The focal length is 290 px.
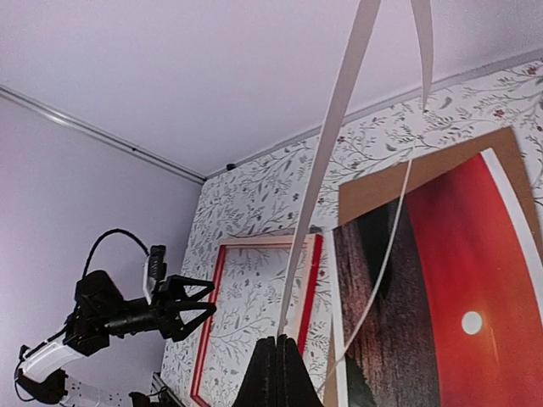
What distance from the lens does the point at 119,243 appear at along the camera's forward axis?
0.85 metres

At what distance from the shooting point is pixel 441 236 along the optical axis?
0.32 meters

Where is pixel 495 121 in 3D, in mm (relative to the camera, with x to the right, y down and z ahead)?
(303, -109, 303)

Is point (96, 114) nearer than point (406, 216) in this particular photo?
No

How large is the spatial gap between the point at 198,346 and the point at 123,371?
403 mm

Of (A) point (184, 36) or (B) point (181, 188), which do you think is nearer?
(A) point (184, 36)

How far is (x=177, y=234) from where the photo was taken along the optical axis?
0.98 metres

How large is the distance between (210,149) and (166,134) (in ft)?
0.46

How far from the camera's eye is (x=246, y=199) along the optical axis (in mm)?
732

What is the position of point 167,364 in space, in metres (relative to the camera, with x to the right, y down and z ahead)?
(-0.335, 0.513, 0.776)

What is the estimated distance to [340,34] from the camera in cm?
38.3

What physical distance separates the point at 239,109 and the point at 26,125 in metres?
0.72

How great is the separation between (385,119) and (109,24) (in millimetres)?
542

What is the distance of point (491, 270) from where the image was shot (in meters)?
0.26

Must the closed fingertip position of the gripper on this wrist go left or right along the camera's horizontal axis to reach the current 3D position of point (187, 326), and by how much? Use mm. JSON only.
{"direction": "left", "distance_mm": 137}

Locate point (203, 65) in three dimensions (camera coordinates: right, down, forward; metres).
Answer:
(-0.136, -0.263, 0.507)

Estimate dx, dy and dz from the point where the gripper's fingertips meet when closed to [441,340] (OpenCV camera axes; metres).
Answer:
(0.196, 0.110, 0.180)

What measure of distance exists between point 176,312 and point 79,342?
0.20 metres

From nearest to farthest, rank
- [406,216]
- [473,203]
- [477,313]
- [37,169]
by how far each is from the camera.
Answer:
[477,313], [473,203], [406,216], [37,169]

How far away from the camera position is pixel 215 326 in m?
0.64

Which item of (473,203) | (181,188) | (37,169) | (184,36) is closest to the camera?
(473,203)

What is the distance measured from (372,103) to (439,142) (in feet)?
0.57

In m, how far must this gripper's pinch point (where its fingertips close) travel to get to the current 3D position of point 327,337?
0.36

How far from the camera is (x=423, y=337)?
0.957 feet

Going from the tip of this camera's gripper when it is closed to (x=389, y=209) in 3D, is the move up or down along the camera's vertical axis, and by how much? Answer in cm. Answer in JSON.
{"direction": "up", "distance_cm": 4.1}

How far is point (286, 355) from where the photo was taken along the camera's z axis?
7.8 centimetres
